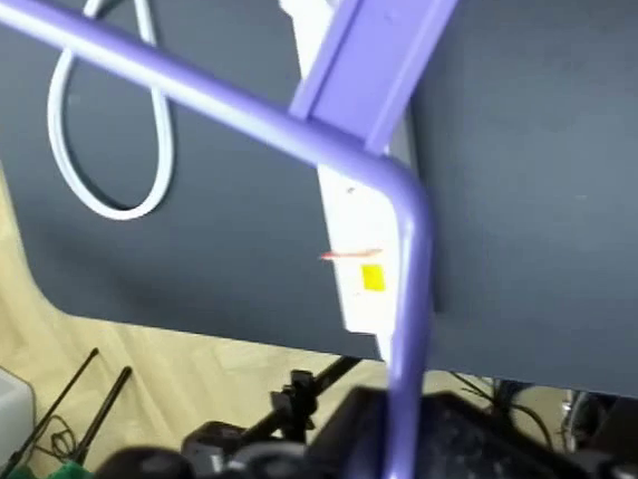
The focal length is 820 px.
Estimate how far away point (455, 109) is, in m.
0.51
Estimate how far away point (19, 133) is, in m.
0.77
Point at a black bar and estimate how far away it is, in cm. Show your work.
Location: (94, 429)
Opposite edges: (75, 461), (131, 368)
Size in the image = sqrt((131 - 75)**2 + (461 - 368)**2) = 109 px
Physical size ~ 27.6 cm
Distance = focal length * physical size / size in the image = 820 * 27.6 / 109 = 207.6 cm
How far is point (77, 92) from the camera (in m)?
0.70
